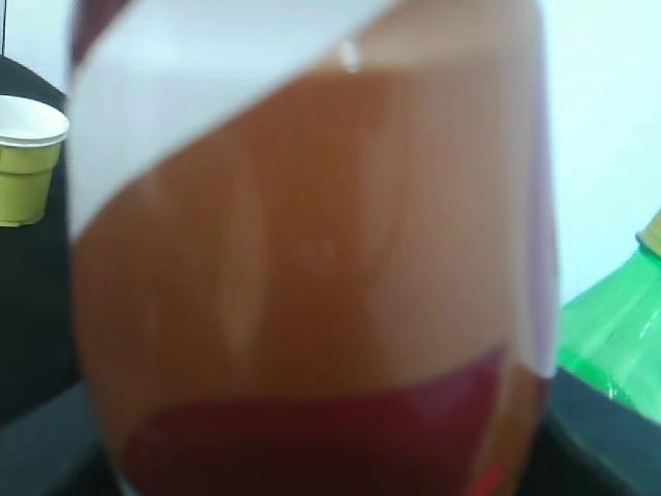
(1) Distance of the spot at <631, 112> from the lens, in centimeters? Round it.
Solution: 40 cm.
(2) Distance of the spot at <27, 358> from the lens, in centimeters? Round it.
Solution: 27 cm.
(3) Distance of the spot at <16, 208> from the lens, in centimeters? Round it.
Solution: 36 cm.
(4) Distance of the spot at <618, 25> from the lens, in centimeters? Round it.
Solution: 39 cm.
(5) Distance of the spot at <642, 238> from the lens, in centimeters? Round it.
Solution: 16 cm.
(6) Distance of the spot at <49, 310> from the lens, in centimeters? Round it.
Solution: 30 cm.
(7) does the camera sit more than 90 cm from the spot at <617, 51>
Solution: Nope.
